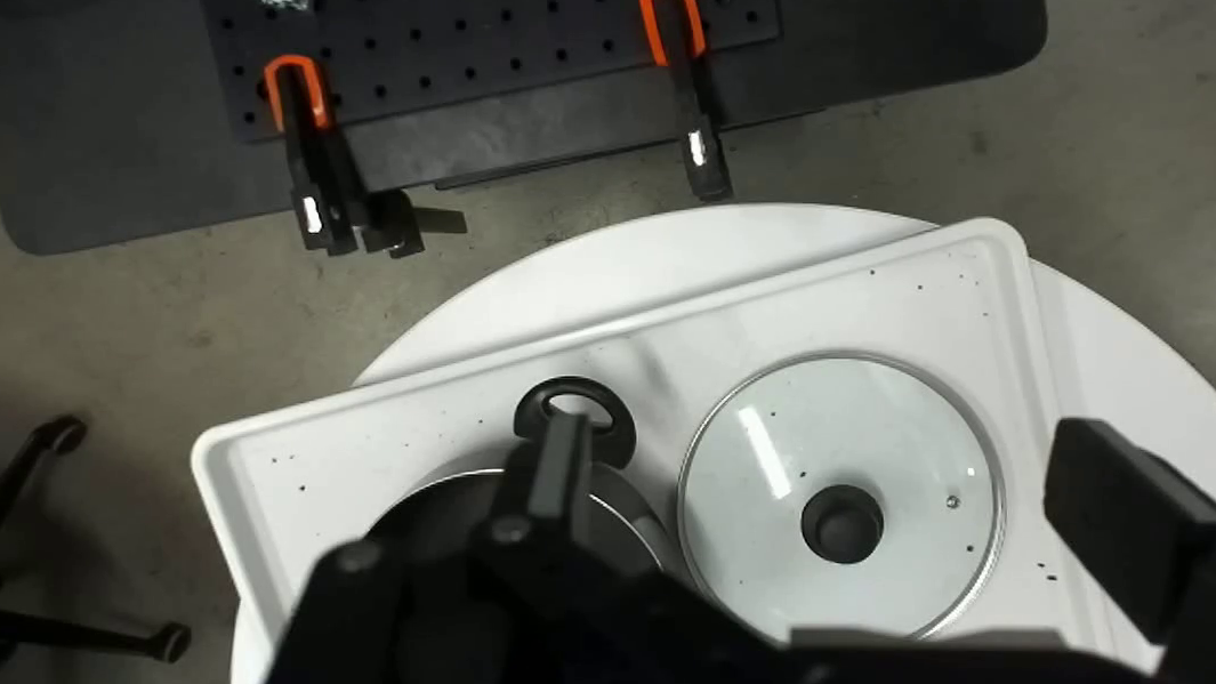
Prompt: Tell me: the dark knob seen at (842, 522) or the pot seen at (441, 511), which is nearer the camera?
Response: dark knob

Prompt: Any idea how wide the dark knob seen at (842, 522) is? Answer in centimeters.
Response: 5.8

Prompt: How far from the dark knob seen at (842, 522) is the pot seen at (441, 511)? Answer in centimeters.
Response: 31.7

